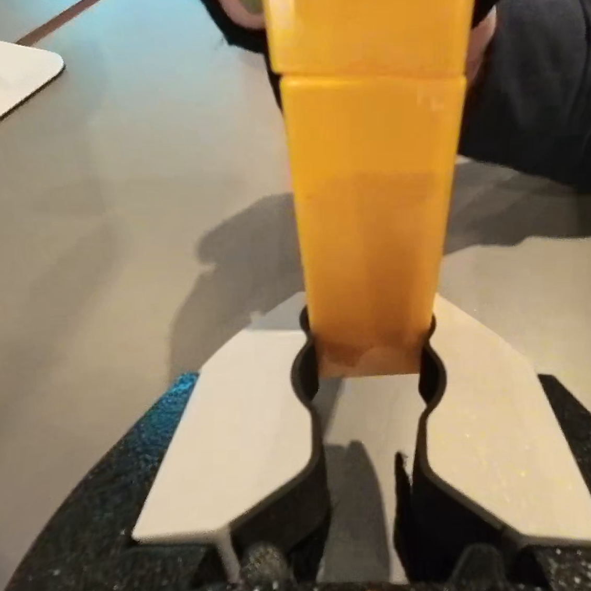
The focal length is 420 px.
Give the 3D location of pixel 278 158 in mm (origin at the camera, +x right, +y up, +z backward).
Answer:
(-6, 102, -337)

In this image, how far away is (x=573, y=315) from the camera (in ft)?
0.718

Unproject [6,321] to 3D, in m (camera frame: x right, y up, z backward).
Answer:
(-0.163, -0.018, -0.283)

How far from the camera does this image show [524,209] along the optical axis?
0.887ft

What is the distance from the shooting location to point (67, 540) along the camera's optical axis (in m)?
0.066

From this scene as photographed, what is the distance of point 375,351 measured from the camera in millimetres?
109

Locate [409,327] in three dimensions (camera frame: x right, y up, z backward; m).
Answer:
(0.030, -0.008, -0.103)

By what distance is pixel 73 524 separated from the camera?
0.068 metres

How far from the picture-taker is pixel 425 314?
101mm

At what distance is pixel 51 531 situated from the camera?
0.068 metres

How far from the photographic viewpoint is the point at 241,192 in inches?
12.62

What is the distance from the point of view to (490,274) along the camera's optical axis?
0.245m
